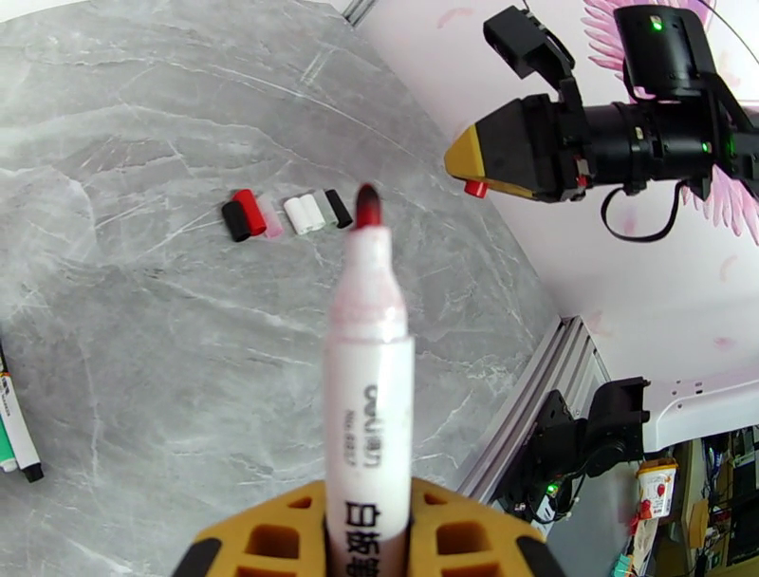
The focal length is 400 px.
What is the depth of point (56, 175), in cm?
22.1
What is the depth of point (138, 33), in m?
0.313
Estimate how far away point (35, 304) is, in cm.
18.8
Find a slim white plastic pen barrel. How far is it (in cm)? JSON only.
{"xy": [370, 345], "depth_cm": 6.1}
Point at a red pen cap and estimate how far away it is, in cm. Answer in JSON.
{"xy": [243, 196], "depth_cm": 30.8}
